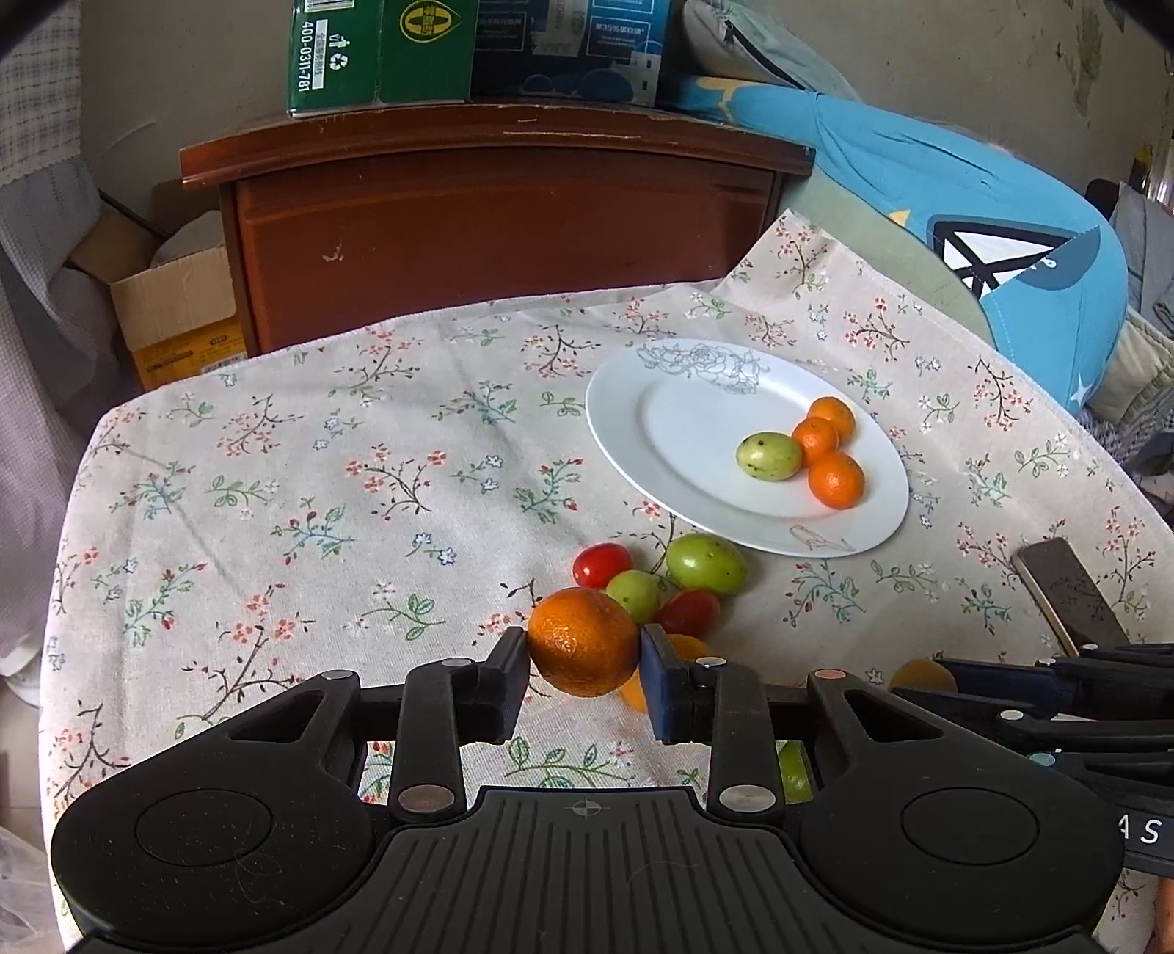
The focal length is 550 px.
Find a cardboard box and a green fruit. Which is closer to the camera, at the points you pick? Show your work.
Cardboard box: at (596, 51), depth ≈ 43.3 cm
Green fruit: at (703, 561), depth ≈ 22.5 cm
Depths: 22.5 < 43.3
Closer: green fruit
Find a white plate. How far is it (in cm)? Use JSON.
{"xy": [674, 405], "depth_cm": 33.3}
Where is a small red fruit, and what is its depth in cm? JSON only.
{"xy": [601, 561], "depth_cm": 22.7}
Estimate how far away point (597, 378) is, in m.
0.325
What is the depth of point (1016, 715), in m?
0.105
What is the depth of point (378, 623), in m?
0.207
